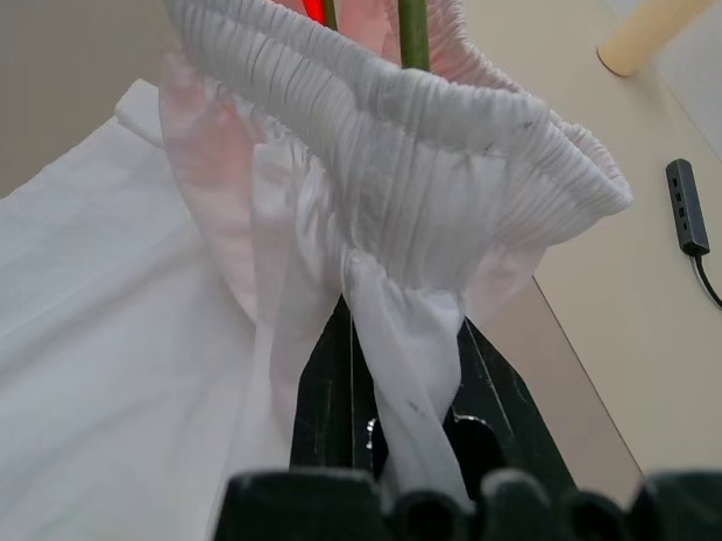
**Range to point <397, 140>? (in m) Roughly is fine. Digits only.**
0.06

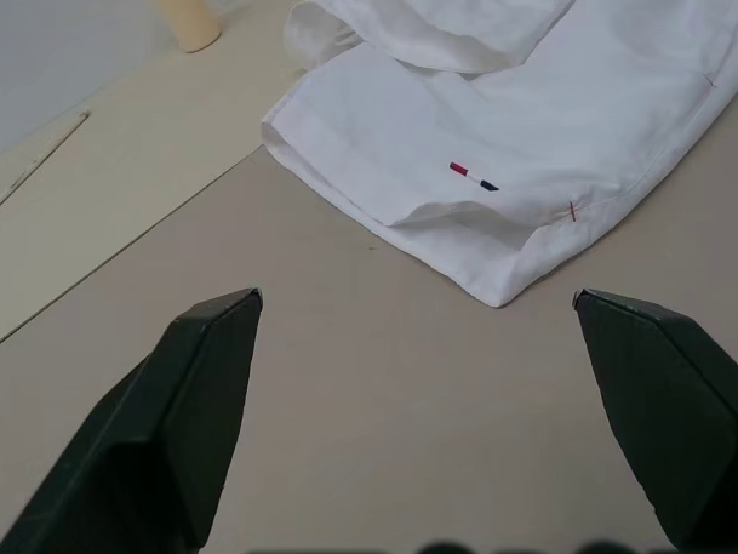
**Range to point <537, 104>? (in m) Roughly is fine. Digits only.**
0.26

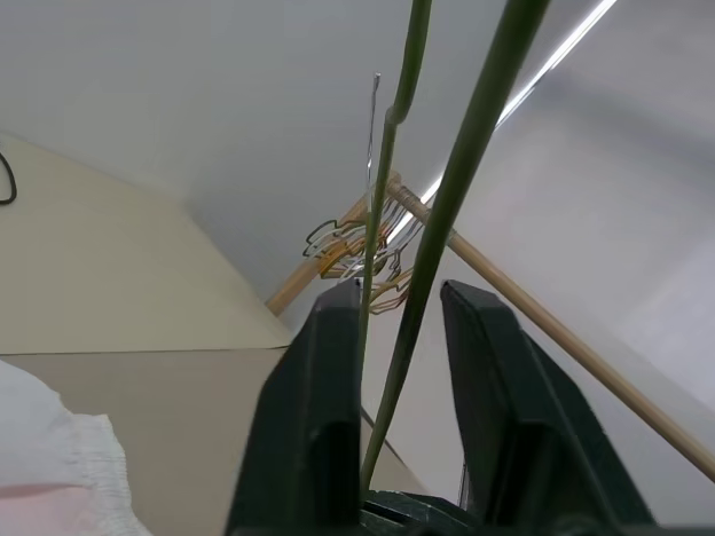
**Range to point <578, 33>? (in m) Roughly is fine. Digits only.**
1.23

